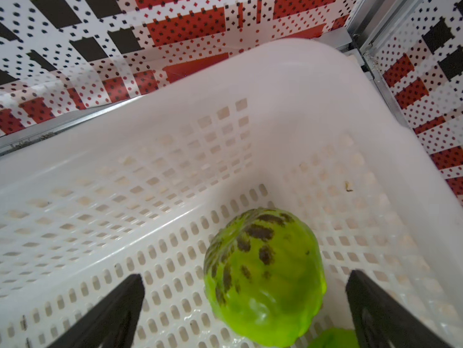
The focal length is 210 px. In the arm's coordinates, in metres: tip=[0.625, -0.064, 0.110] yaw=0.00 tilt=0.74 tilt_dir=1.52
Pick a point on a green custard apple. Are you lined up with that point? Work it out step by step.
Green custard apple: at (262, 267)
Going straight down, the gripper lands at: (240, 283)
Error right in the image ≈ 0.011 m
Error up in the image ≈ 0.007 m
Image right, in the arm's axes = (cos(yaw), sin(yaw)) = (cos(0.00), sin(0.00)) = (1.000, 0.000)
Image up, in the arm's axes = (-sin(yaw), cos(yaw)) = (0.000, 1.000)
Move = error right × image right + error up × image up = 0.011 × (1.000, 0.000) + 0.007 × (0.000, 1.000) = (0.011, 0.007) m
New position = tip + move = (0.625, -0.064) + (0.011, 0.007) = (0.636, -0.057) m
Length of the move = √(0.011² + 0.007²) = 0.013 m
Lined up (within 0.02 m)? 0.013 < 0.02, so yes
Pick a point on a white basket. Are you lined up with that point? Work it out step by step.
White basket: at (277, 128)
Going straight down, the gripper lands at: (240, 283)
Error right in the image ≈ 0.024 m
Error up in the image ≈ 0.084 m
Image right, in the arm's axes = (cos(yaw), sin(yaw)) = (cos(0.00), sin(0.00)) = (1.000, 0.000)
Image up, in the arm's axes = (-sin(yaw), cos(yaw)) = (0.000, 1.000)
Move = error right × image right + error up × image up = 0.024 × (1.000, 0.000) + 0.084 × (0.000, 1.000) = (0.024, 0.084) m
New position = tip + move = (0.625, -0.064) + (0.024, 0.084) = (0.649, 0.020) m
Length of the move = √(0.024² + 0.084²) = 0.087 m
Lined up (within 0.02 m)? 0.087 ≥ 0.02, so no
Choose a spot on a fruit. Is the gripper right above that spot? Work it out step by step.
Fruit: at (336, 345)
Going straight down, the gripper lands at: (240, 283)
Error right in the image ≈ 0.061 m
Error up in the image ≈ -0.040 m
Image right, in the arm's axes = (cos(yaw), sin(yaw)) = (cos(0.00), sin(0.00)) = (1.000, 0.000)
Image up, in the arm's axes = (-sin(yaw), cos(yaw)) = (0.000, 1.000)
Move = error right × image right + error up × image up = 0.061 × (1.000, 0.000) + (-0.040) × (0.000, 1.000) = (0.061, -0.040) m
New position = tip + move = (0.625, -0.064) + (0.061, -0.040) = (0.686, -0.104) m
Length of the move = √(0.061² + (-0.040)²) = 0.073 m
Lined up (within 0.02 m)? 0.073 ≥ 0.02, so no
